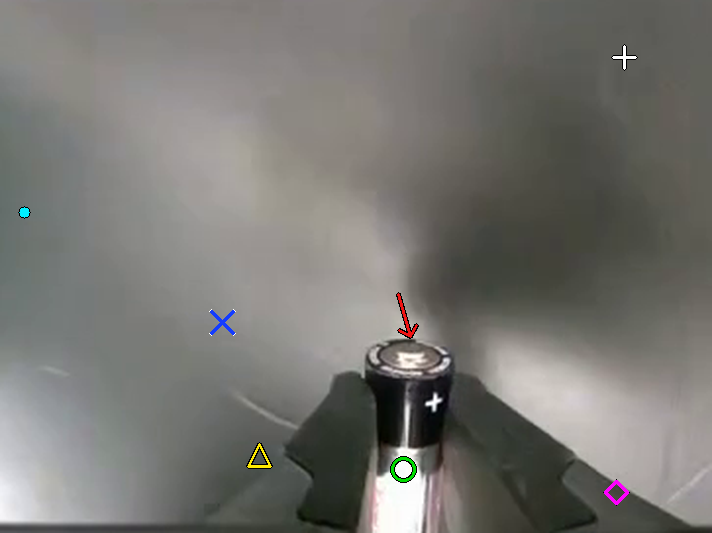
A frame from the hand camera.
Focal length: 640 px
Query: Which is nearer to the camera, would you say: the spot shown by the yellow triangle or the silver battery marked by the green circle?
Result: the silver battery marked by the green circle
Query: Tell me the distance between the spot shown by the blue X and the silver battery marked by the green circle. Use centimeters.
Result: 7.4 centimetres
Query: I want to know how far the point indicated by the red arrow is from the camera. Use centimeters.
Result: 14.4 centimetres
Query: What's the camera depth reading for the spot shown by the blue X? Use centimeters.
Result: 15.8 centimetres
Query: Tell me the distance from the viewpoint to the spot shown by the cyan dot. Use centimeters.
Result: 17.0 centimetres
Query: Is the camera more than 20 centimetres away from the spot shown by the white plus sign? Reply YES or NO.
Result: NO
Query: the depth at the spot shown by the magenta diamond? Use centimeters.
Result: 6.6 centimetres
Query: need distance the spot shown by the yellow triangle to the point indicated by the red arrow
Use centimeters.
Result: 5.3 centimetres
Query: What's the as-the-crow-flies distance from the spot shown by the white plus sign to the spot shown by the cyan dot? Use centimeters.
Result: 15.0 centimetres
